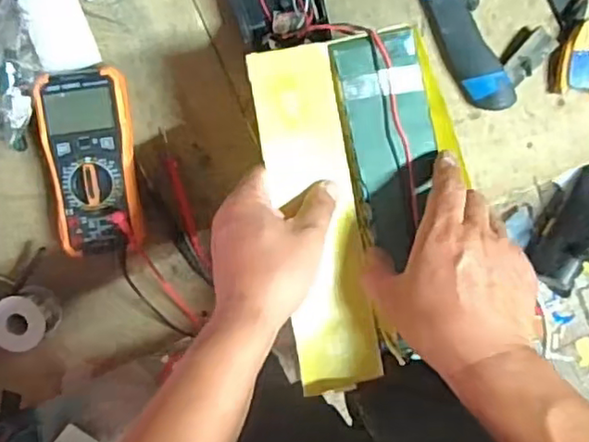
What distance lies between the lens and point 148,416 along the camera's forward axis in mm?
375

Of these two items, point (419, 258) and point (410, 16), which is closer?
point (419, 258)

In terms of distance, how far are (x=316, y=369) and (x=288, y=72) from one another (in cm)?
23.7

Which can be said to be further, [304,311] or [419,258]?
[304,311]

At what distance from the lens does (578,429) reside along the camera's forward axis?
1.225ft

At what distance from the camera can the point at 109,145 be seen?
575 mm

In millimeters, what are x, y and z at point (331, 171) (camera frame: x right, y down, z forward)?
(27, -39, 504)

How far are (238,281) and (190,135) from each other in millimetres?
249

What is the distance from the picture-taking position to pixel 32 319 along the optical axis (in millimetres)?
575

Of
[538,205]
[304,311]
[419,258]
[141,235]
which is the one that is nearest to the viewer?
[419,258]

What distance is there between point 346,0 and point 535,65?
194 millimetres

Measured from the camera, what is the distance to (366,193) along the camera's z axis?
51.4cm

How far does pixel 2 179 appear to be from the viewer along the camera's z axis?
2.009 ft

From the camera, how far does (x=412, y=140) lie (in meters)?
0.510

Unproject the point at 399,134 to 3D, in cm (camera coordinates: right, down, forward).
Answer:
(8.2, -6.9, 50.9)

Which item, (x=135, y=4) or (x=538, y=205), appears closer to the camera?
(x=135, y=4)

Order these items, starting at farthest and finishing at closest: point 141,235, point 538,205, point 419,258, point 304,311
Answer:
point 538,205 > point 141,235 > point 304,311 > point 419,258

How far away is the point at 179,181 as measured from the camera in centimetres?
62.1

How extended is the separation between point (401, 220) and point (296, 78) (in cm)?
14.1

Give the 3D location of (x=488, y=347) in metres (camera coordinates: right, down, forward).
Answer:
(0.126, 0.084, 0.422)

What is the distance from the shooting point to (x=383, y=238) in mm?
514

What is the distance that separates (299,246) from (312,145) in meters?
0.098

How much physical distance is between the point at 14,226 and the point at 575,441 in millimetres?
527
